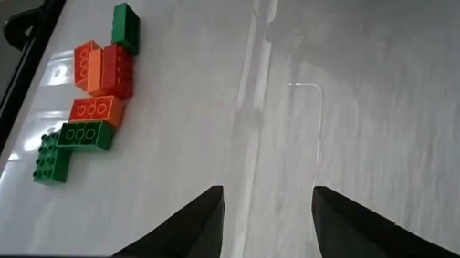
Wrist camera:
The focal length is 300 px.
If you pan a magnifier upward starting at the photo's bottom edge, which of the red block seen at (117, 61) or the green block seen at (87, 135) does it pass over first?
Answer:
the green block
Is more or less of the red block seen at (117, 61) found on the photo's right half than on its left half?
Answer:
less
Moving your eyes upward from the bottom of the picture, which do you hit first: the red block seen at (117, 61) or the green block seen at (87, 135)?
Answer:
the green block
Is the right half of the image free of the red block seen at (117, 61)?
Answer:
yes
